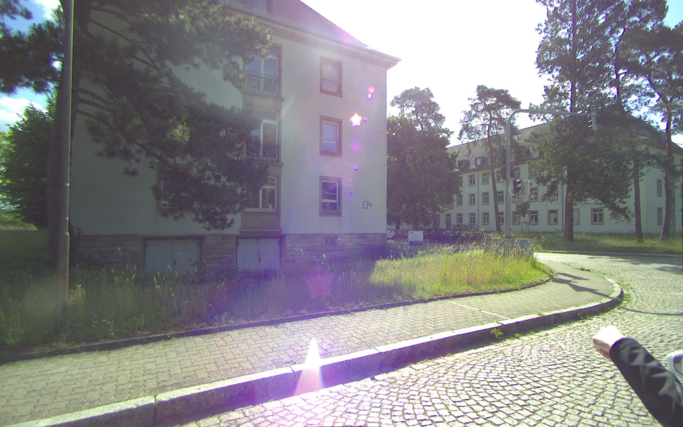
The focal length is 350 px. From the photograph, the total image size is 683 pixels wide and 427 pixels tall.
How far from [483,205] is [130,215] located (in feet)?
193

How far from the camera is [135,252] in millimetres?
15717

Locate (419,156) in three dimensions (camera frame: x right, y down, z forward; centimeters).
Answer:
(725, -551, 3371)

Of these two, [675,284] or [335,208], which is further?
[335,208]

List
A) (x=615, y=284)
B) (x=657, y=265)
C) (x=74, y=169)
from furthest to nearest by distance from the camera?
1. (x=74, y=169)
2. (x=657, y=265)
3. (x=615, y=284)

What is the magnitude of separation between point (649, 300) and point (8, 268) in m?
14.2

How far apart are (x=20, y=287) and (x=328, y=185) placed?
18.6 metres

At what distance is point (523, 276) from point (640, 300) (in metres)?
2.39

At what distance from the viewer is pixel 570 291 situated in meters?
7.79

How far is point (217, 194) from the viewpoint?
10.3 metres

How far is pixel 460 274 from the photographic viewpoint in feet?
27.9

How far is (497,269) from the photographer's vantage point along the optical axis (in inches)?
373

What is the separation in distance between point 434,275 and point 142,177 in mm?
13909

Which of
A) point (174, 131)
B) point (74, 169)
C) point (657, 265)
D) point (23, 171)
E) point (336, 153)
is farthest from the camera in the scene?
point (23, 171)

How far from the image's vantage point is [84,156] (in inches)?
585

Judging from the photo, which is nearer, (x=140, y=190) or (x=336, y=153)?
(x=140, y=190)

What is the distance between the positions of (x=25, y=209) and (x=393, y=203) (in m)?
40.1

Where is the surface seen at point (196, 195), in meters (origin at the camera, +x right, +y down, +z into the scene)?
(-4.30, -0.59, 10.23)

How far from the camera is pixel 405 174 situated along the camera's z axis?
35186 millimetres

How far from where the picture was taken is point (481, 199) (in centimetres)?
6388

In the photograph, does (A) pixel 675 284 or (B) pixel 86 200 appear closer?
(A) pixel 675 284

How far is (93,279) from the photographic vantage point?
7.32 metres

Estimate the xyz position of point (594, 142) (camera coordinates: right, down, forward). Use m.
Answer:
(19.18, -5.44, 26.85)
